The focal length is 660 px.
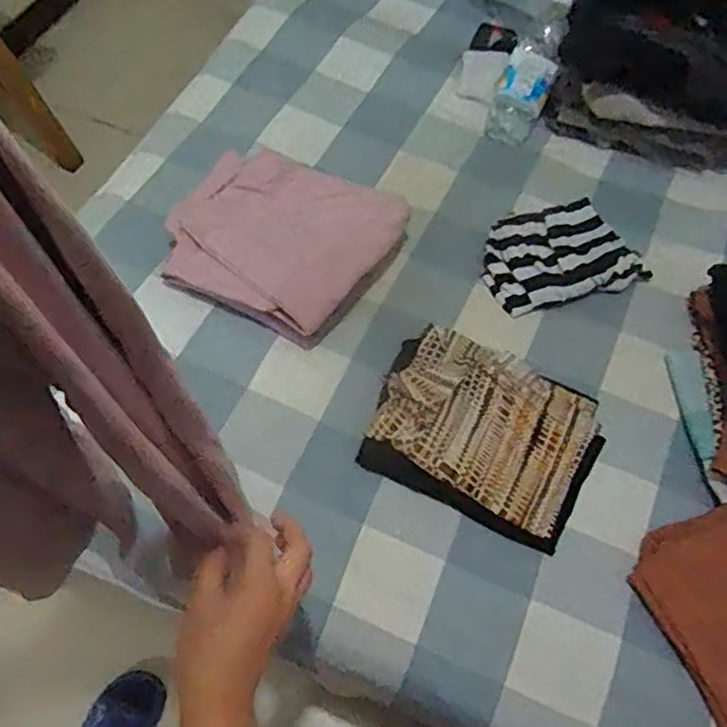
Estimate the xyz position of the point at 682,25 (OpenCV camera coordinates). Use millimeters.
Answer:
(433, -458, 940)

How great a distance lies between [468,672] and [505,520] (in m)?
0.17

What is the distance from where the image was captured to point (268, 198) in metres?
0.92

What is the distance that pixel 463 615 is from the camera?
2.397ft

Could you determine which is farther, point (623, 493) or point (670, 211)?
point (670, 211)

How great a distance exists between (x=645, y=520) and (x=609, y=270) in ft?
1.13

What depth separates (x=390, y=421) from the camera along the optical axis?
0.80 m

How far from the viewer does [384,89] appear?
1146mm

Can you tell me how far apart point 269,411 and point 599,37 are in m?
0.71

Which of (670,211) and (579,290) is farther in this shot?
(670,211)

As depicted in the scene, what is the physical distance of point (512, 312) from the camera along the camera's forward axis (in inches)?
36.19

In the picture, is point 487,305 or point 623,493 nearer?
point 623,493

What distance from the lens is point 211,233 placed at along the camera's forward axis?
2.927 feet

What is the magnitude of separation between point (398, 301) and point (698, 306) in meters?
0.41

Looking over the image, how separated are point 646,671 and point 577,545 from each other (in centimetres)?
14.5

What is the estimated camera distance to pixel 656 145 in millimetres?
1085

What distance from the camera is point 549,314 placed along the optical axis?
923 mm

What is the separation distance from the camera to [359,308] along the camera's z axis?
0.91 metres

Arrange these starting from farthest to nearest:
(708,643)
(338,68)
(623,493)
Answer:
(338,68), (623,493), (708,643)

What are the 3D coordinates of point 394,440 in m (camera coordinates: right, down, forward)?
(0.037, 0.092, 0.788)

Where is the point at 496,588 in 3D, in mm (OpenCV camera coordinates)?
(149, 253, 738)

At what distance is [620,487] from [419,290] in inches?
14.37

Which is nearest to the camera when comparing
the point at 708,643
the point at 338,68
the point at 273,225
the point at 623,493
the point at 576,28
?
the point at 708,643
